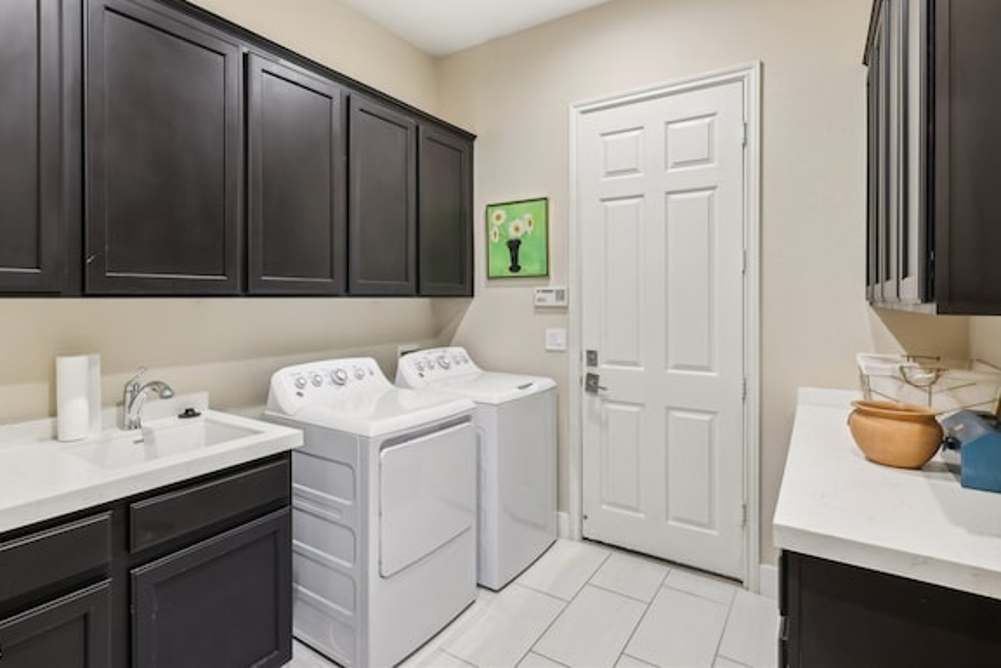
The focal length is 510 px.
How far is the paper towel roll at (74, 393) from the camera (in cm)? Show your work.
Edges: (71, 356), (73, 441)
Real span: about 27.9 cm
Span in the image = sqrt((73 - 71)^2 + (441 - 356)^2) = 85 px
Distance from the camera = focal length * real span / span in the image = 510 * 27.9 / 85 = 167.4 cm
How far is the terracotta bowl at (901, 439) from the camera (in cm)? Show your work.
Edges: (850, 433), (943, 433)
Real span: about 24.9 cm
Span in the image = 943 - 850 = 93 px
Distance from the camera = focal length * real span / span in the image = 510 * 24.9 / 93 = 136.5 cm
